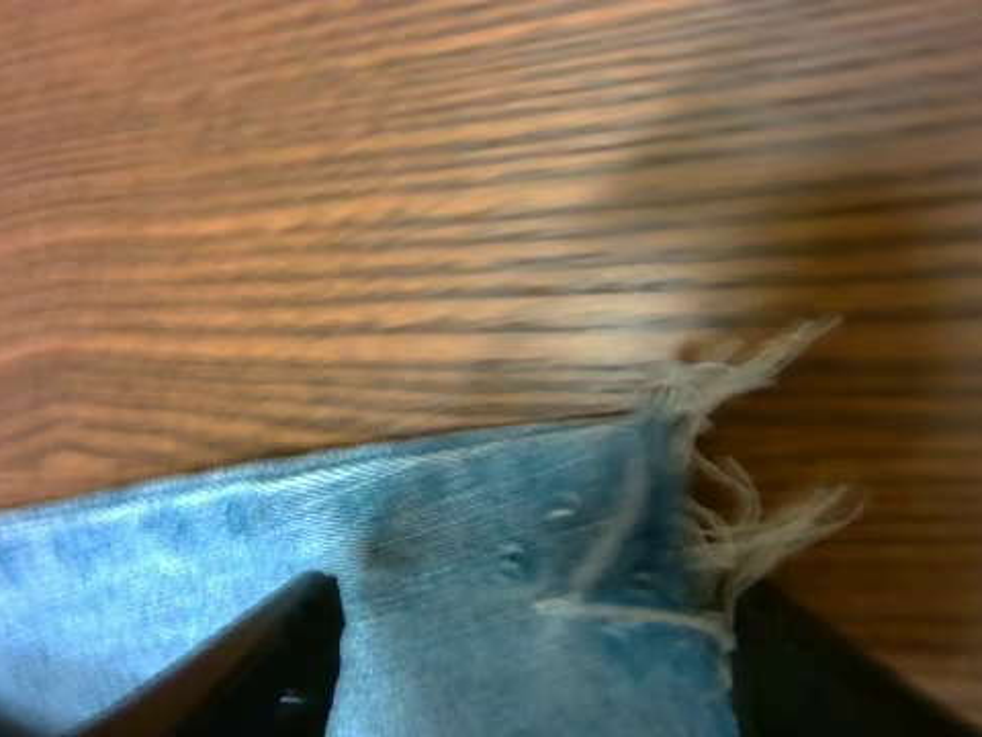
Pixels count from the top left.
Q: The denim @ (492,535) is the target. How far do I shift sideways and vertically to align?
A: Left by 0.6cm and up by 0.2cm.
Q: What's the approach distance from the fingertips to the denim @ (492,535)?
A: About 1.4cm.
